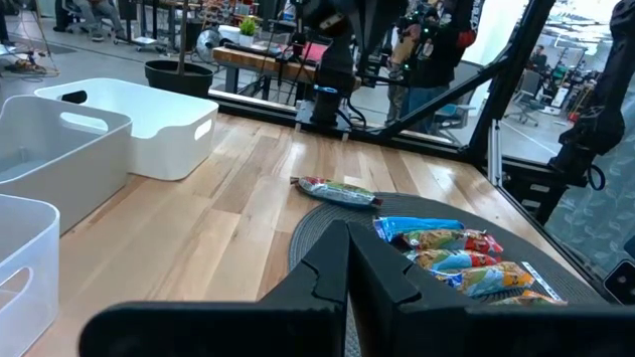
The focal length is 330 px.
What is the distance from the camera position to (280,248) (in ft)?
1.16

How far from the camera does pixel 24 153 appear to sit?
402 mm

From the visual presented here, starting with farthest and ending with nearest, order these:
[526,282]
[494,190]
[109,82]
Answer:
[494,190], [109,82], [526,282]

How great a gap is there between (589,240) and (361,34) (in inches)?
95.26

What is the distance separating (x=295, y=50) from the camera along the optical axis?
1931 millimetres

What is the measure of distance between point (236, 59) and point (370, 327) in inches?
76.01

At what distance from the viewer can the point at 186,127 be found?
16.03 inches

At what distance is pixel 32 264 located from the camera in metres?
0.20

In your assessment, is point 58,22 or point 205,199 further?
point 58,22

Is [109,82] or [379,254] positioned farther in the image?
[109,82]

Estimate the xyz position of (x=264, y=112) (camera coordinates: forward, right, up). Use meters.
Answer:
(0.763, -0.124, 0.154)

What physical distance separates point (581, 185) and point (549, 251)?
473 mm

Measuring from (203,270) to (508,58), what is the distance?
70.8cm

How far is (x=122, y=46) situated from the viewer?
4.23 m

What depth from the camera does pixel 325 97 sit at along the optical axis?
718mm

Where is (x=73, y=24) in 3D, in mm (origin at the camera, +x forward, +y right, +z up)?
(3993, -2974, 1879)

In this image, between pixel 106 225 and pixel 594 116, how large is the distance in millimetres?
962

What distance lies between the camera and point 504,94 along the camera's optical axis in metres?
0.70

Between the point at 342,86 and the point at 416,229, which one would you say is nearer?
the point at 416,229

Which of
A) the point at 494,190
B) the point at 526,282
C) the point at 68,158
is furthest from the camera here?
the point at 494,190

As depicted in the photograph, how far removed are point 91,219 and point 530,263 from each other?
51.4 cm

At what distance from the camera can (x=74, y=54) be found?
3.48 metres

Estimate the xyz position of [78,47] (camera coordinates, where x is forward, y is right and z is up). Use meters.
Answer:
(3.791, -2.768, 1.518)
